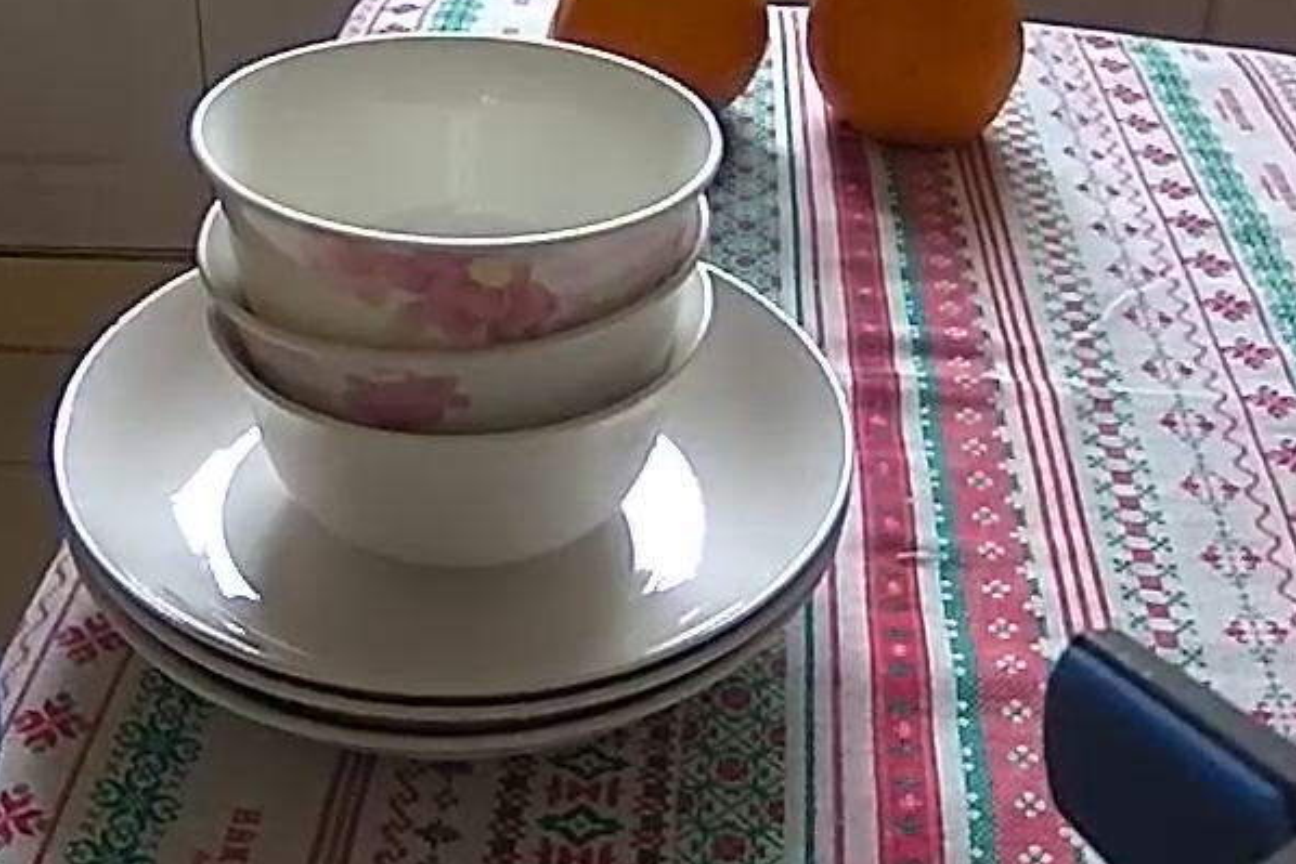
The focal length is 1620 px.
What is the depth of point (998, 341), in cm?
48.3
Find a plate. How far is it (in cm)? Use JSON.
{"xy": [174, 503], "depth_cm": 36.4}
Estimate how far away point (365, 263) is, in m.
0.30
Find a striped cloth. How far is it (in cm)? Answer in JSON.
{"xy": [1258, 364], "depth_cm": 47.1}
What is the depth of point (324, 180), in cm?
35.4
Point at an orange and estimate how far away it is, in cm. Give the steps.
Position in the image: (909, 14)
Edges: (809, 18), (1019, 18)
Size in pixels = 1019 - 809 = 210 px
Real size ≈ 7.8 cm
Depth = focal length · real size / size in pixels = 1620 · 7.8 / 210 = 60.2 cm
